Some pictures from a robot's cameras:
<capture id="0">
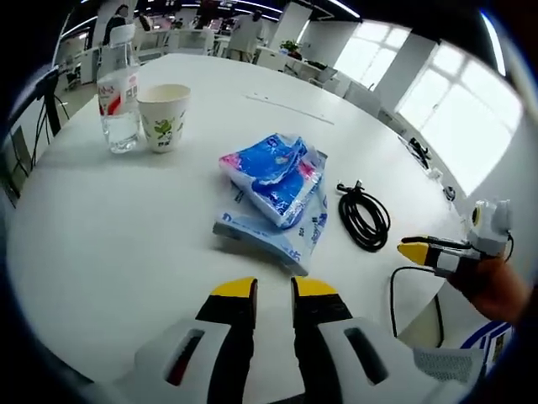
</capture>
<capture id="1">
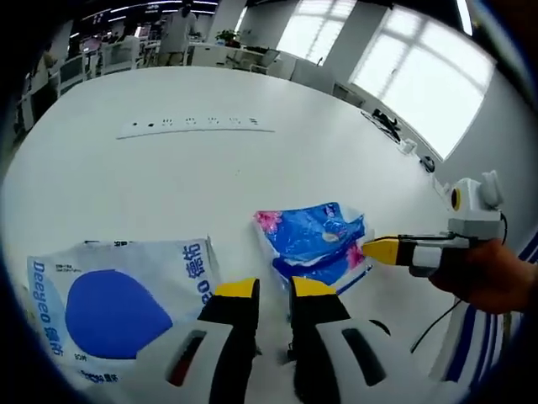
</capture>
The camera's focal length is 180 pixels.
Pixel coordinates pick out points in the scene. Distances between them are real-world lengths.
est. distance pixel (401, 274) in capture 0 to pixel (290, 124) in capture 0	39 cm
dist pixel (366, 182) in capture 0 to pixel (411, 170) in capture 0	57 cm
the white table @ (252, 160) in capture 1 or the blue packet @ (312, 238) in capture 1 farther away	the white table
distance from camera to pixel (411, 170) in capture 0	67 cm
